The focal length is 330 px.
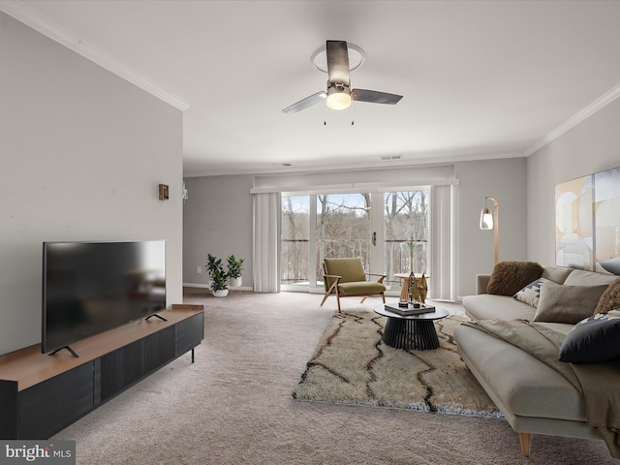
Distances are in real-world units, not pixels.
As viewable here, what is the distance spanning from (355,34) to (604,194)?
2944 mm

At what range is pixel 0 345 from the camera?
6.31 ft

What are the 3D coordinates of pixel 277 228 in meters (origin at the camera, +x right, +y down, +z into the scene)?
(-0.65, -0.09, 6.65)

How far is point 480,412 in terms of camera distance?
2.20 meters

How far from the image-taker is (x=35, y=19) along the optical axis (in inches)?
79.5

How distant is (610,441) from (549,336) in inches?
26.0

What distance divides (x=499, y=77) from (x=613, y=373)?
229cm

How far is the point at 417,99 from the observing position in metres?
3.25

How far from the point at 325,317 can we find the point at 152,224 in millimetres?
2631

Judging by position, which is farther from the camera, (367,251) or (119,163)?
(367,251)

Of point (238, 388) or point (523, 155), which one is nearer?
point (238, 388)

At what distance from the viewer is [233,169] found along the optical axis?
6.71 metres

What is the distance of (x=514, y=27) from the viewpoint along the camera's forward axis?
2.11m

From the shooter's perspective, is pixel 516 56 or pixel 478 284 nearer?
pixel 516 56

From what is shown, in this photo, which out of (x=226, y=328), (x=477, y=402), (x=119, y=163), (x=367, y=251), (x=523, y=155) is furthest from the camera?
(x=367, y=251)

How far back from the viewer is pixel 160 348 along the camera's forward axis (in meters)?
2.57

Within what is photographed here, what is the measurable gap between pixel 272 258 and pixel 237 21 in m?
4.93

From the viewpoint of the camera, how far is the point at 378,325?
13.7ft

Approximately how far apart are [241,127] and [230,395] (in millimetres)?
2985

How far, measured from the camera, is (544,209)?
467 cm

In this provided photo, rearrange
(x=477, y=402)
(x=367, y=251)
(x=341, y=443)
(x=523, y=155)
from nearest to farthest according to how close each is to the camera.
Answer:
(x=341, y=443)
(x=477, y=402)
(x=523, y=155)
(x=367, y=251)

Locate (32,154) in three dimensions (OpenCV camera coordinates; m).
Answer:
(-1.72, -0.48, 2.07)

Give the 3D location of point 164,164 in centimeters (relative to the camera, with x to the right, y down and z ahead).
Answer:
(-141, -66, 323)
